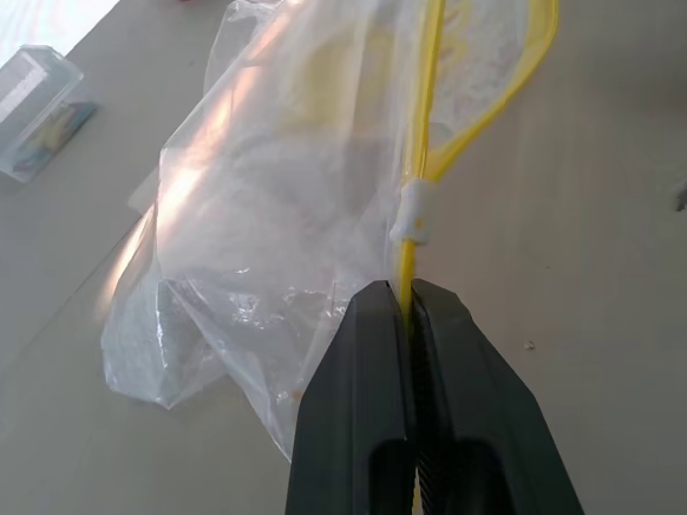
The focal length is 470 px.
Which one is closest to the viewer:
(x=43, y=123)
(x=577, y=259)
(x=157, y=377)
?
(x=577, y=259)

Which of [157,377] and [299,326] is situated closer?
[299,326]

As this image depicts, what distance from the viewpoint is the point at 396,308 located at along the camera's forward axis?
3.11 inches

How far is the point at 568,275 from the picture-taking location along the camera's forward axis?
116 mm

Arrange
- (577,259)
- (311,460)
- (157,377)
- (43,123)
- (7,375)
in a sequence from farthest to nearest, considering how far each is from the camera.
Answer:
(43,123), (7,375), (157,377), (577,259), (311,460)

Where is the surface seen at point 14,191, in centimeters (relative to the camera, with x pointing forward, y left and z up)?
(39.5, 27.5, 5.5)

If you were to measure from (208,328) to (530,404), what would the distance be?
111mm

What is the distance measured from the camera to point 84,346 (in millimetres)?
219

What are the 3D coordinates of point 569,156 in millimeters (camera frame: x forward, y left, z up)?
(133, -65, 29)

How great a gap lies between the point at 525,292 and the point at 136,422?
5.55 inches

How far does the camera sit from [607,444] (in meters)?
0.09

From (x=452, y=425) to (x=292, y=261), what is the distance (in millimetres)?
88

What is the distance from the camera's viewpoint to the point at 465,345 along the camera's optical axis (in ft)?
0.23

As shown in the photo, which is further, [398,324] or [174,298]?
[174,298]

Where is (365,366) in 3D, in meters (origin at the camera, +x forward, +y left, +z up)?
(0.068, -0.003, -0.016)

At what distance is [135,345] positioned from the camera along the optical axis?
0.18 meters

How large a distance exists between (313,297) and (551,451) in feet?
0.26

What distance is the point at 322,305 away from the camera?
126 mm

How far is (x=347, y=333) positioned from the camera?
0.08 m

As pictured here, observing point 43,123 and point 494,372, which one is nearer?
point 494,372

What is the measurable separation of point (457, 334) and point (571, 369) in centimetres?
4.8

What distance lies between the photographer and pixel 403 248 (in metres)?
0.09

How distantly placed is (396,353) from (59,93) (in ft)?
1.28
